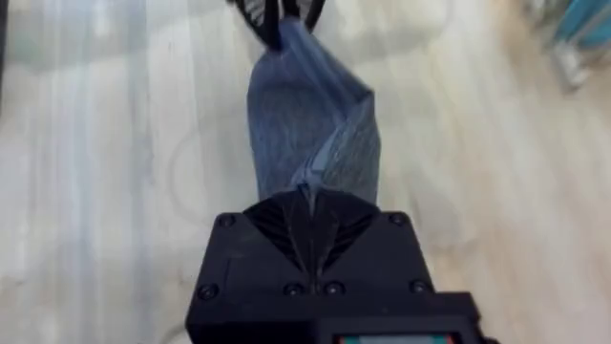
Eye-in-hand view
Is the surface at (343, 34) out past 80 cm from the camera? (yes/no) No.
Estimate the camera's range to the surface at (127, 85). Reply in plain English. Roughly 35.1 cm.
I wonder if the surface at (171, 33) is further away from the camera than the surface at (559, 308). (yes/no) Yes.
